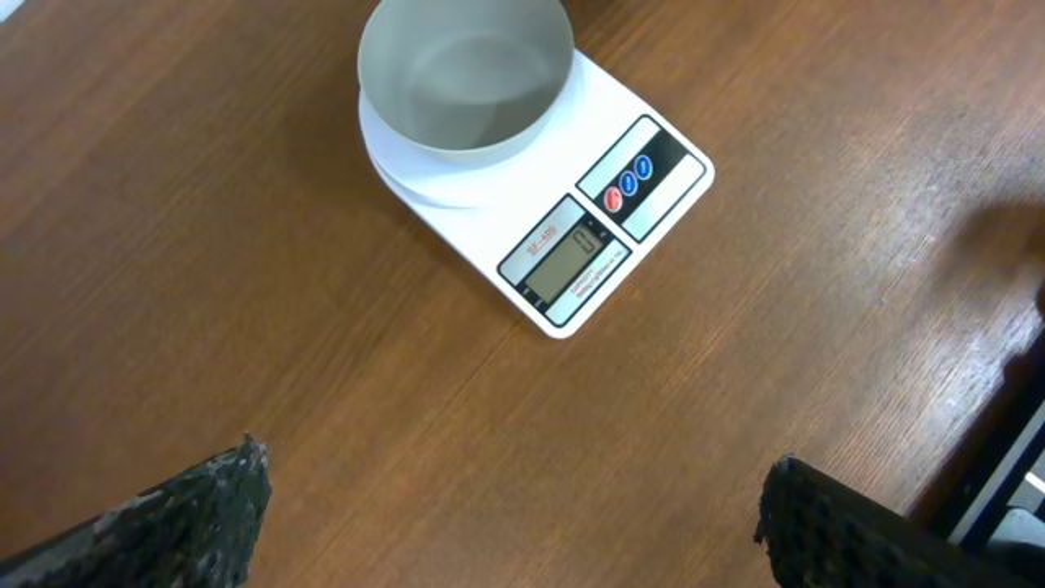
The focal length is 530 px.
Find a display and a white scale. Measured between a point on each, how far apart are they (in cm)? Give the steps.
Display: pixel (582, 245), depth ~ 33.2 cm
White scale: pixel (557, 218), depth ~ 33.3 cm
Gap in the image plane ~ 2.3 cm
Depth gap = 33.3 - 33.2 = 0.1 cm
Distance = sqrt(gap in the image plane**2 + depth gap**2) = sqrt(2.3**2 + 0.1**2) = 2.3 cm
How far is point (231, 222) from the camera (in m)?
0.37
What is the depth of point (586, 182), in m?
0.34
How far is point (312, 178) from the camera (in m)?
0.38
